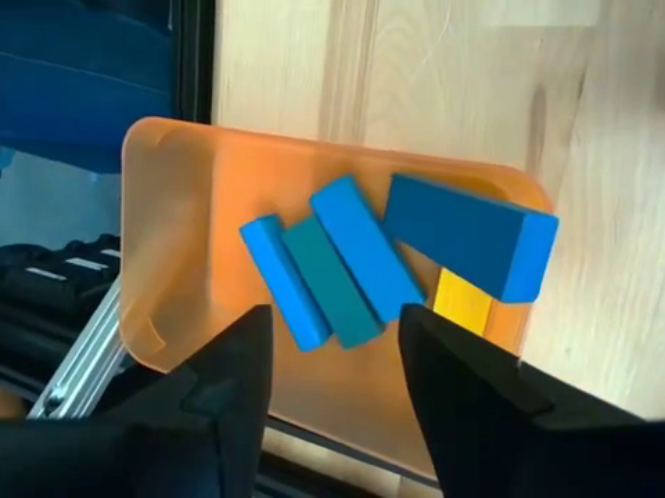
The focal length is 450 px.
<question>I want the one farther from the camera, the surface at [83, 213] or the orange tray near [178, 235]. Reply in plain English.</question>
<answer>The surface at [83, 213] is deeper.</answer>
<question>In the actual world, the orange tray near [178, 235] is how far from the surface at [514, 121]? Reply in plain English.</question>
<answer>Best guess: 186 mm.</answer>
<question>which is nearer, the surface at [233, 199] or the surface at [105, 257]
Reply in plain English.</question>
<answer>The surface at [233, 199] sits closer.</answer>
